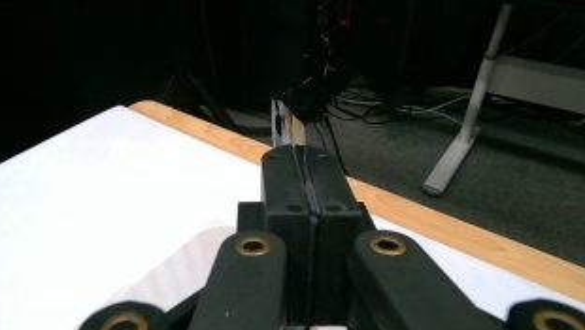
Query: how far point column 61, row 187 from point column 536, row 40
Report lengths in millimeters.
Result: 1697mm
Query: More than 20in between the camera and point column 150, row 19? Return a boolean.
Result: true
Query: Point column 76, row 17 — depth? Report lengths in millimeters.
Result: 1020mm
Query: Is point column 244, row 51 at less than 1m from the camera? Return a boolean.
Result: false
